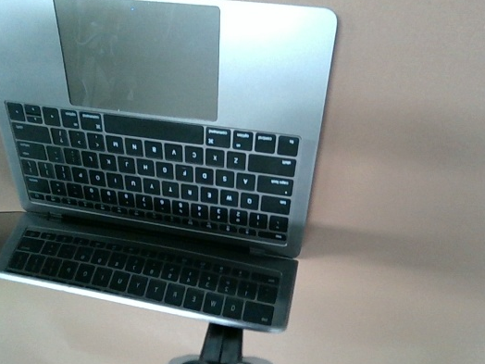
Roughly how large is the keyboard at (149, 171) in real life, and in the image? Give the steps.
Physical size ≈ 27.2 cm
Endpoints: (17, 154), (293, 190)
Size in pixels = √((293 − 17)² + (190 − 154)²) = 278 px
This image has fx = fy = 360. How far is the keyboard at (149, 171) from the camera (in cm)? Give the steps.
Depth = focal length × physical size / size in pixels = 360 × 27.2 / 278 = 35.2 cm
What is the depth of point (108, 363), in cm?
48.9
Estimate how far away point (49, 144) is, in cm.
33.8
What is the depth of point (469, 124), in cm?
26.7
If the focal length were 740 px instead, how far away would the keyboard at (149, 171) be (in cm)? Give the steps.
Depth = focal length × physical size / size in pixels = 740 × 27.2 / 278 = 72.4 cm
